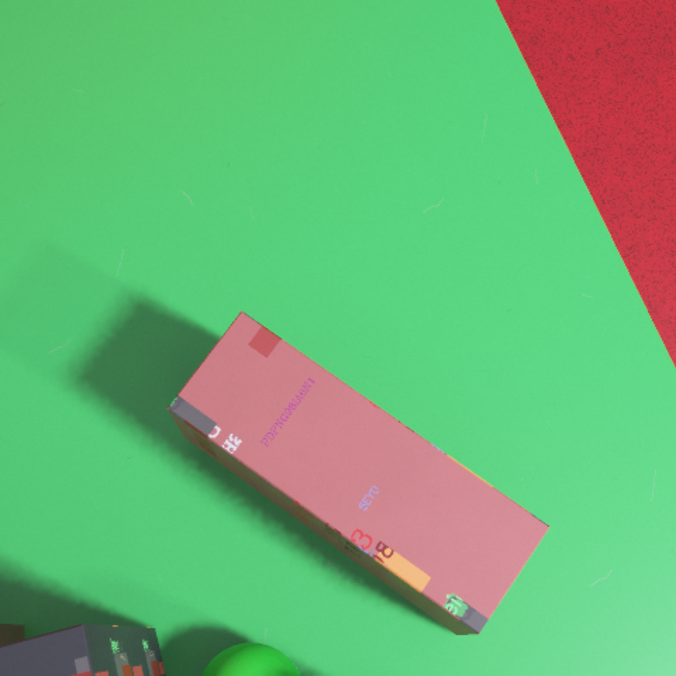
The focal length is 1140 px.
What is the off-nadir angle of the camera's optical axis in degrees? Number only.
15
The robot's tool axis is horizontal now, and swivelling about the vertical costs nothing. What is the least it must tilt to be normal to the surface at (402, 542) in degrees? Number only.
90
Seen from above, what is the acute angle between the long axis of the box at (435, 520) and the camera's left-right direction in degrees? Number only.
35
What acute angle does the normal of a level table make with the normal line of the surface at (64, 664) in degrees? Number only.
0
